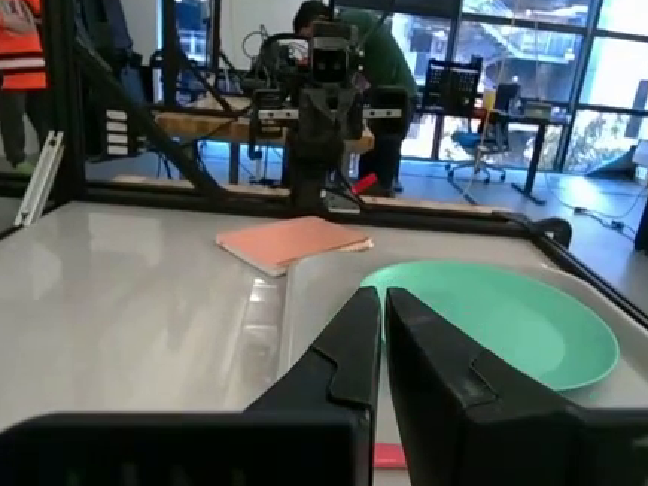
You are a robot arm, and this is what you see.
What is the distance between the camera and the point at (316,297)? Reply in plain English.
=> The point at (316,297) sits about 51.6 centimeters away.
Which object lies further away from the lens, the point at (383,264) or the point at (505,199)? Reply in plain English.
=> The point at (505,199), it's more distant.
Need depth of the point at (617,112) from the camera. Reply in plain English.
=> Approximately 460.3 centimeters.
